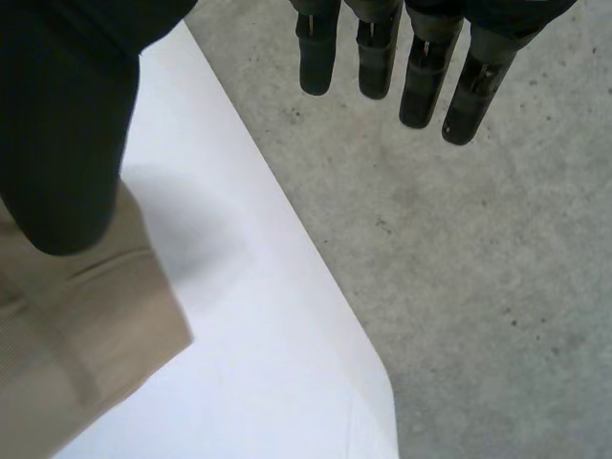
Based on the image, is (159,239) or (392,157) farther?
(392,157)

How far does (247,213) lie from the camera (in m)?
0.40

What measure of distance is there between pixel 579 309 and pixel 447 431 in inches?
11.31

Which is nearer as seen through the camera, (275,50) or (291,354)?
(291,354)

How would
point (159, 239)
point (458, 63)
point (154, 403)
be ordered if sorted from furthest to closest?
1. point (458, 63)
2. point (159, 239)
3. point (154, 403)

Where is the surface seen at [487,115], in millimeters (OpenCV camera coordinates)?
(251, -151, 508)

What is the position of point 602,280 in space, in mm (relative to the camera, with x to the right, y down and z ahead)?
(425, 77, 528)

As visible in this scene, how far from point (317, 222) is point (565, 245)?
0.35 meters

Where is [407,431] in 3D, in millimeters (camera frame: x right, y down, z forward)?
(179, 350, 637)

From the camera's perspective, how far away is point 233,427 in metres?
0.21

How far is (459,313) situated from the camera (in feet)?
1.89

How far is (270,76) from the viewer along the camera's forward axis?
0.55 meters

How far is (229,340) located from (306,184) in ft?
1.17

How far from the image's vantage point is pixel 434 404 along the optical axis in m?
0.62

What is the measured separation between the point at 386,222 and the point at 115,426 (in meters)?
0.47

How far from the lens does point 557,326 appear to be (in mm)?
553

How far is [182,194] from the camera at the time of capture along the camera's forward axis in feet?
0.96

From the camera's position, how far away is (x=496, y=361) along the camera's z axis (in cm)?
58.2

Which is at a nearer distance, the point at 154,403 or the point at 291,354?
the point at 154,403

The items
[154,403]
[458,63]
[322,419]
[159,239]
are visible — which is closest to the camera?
[154,403]

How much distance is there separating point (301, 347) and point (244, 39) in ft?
1.43

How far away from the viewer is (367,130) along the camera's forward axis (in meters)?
0.54

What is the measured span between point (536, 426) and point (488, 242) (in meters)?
0.32
